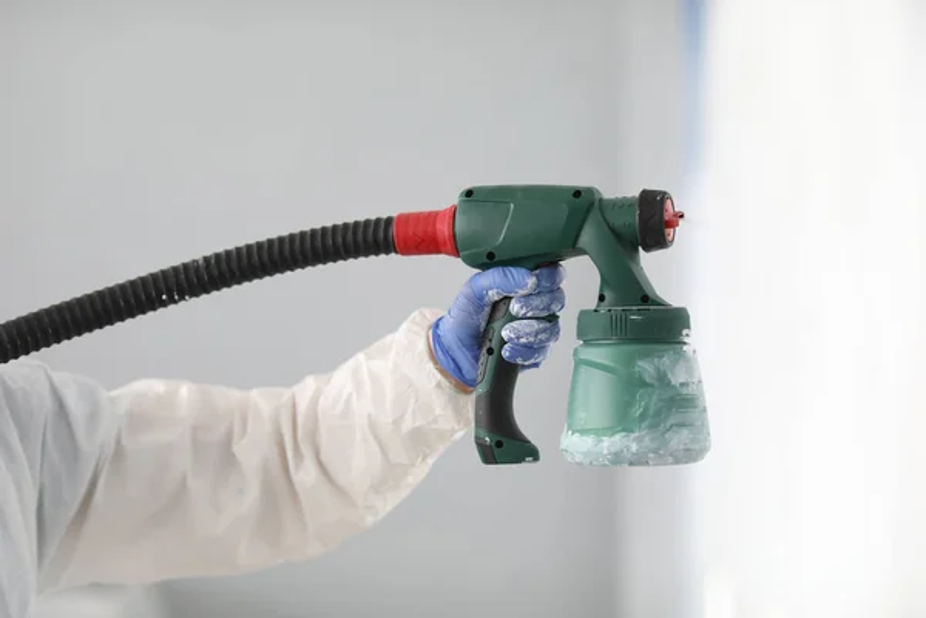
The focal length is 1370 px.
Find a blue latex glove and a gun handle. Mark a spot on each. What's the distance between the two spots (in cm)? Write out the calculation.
Blue latex glove: pixel (514, 334), depth ≈ 117.7 cm
Gun handle: pixel (499, 399), depth ≈ 117.6 cm
Gap across the image ≈ 5.7 cm
Depth gap = 117.7 - 117.6 = 0.1 cm
Straight-line distance = √(gap across the image² + depth gap²) = √(5.7² + 0.1²) = 5.7 cm
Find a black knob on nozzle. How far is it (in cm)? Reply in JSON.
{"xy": [656, 220], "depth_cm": 108.9}
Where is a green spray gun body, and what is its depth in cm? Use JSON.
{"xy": [605, 331], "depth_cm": 107.2}
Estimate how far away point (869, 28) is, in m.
1.021
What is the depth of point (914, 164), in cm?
94.9
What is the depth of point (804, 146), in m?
1.128
